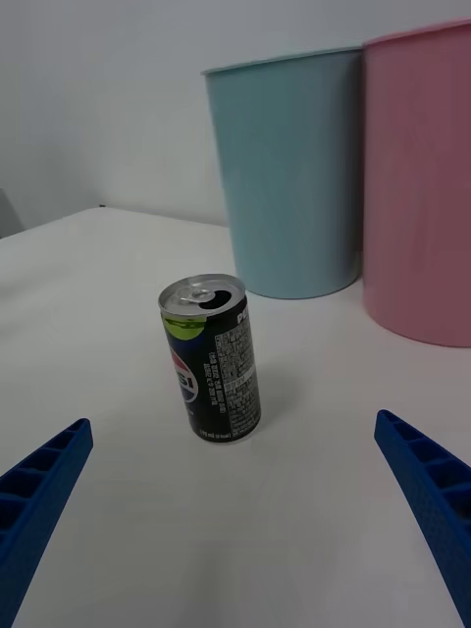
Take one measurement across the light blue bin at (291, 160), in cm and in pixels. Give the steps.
Physical size ≈ 21.8 cm
Edge pixels: (281, 58), (321, 295)
Size in pixels = sqrt((321 - 281)^2 + (295 - 58)^2) = 240 px
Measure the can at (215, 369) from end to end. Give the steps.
Physical size ≈ 11.1 cm
Edge pixels: (197, 275), (230, 441)
Size in pixels = sqrt((230 - 197)^2 + (441 - 275)^2) = 169 px
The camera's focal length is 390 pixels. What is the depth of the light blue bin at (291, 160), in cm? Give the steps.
Distance from the camera = focal length * physical size / size in pixels = 390 * 21.8 / 240 = 35.4 cm
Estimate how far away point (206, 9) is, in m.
0.498
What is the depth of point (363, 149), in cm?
34.9
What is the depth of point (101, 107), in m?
0.741
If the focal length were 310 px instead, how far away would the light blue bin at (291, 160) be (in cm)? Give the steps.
Distance from the camera = focal length * physical size / size in pixels = 310 * 21.8 / 240 = 28.2 cm
